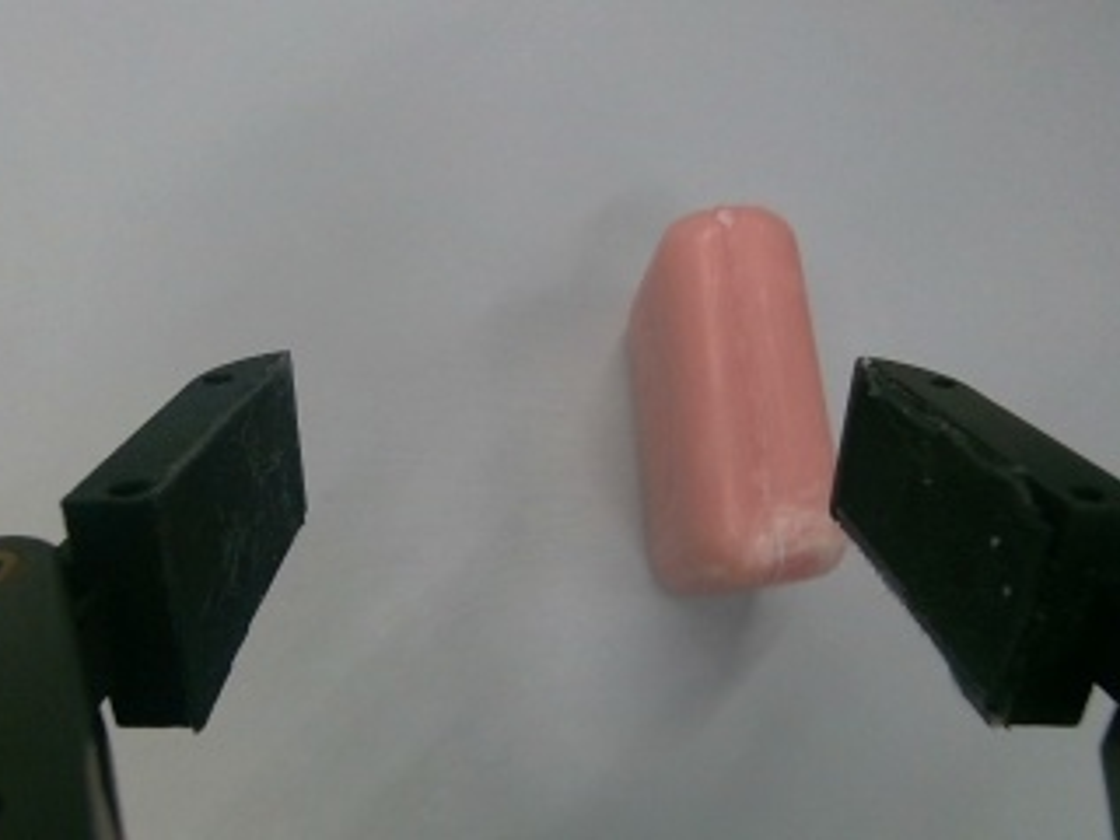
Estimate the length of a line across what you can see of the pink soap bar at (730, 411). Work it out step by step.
Actual size ≈ 7.6 cm
Endpoints: (709, 211), (750, 590)
Apparent size = sqrt((750 - 709)^2 + (590 - 211)^2) = 381 px
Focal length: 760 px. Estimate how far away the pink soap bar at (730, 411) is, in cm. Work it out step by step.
Depth = focal length * actual size / apparent size = 760 * 7.6 / 381 = 15.2 cm
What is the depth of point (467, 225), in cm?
21.1
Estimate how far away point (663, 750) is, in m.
0.175
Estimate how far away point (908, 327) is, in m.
0.207
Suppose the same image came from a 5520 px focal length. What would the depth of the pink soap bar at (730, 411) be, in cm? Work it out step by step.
Depth = focal length * actual size / apparent size = 5520 * 7.6 / 381 = 110.1 cm
